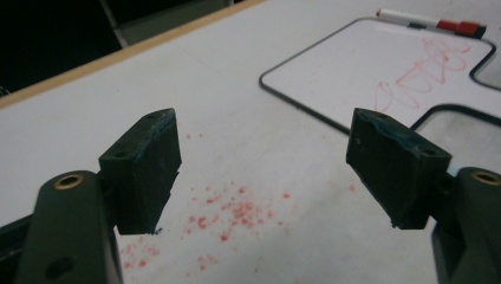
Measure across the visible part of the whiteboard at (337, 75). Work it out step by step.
True span ≈ 18.9 cm
Opposite edges: (262, 80), (472, 68)
Apparent span = √((472 - 262)² + (80 - 68)²) = 210 px
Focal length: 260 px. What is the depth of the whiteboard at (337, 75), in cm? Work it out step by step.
Depth = focal length · true span / apparent span = 260 · 18.9 / 210 = 23.4 cm
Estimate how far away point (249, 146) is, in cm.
20.9
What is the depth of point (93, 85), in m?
0.32
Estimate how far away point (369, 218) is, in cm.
15.4
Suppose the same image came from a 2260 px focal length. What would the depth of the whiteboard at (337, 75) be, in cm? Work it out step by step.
Depth = focal length · true span / apparent span = 2260 · 18.9 / 210 = 203.4 cm
